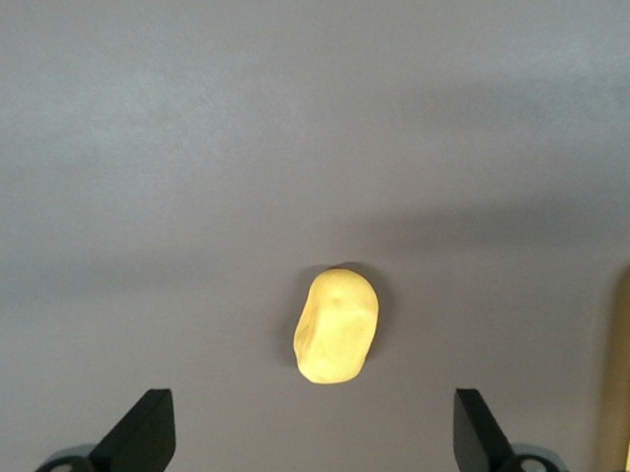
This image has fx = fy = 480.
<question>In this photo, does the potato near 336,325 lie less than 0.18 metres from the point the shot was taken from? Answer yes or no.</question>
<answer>no</answer>
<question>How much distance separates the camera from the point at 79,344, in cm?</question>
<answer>41.7</answer>
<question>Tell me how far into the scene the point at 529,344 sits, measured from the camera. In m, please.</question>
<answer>0.386</answer>
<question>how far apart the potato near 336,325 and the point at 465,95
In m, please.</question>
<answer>0.194</answer>
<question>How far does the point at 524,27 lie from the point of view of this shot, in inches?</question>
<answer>13.0</answer>
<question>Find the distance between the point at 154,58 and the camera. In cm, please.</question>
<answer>35.6</answer>
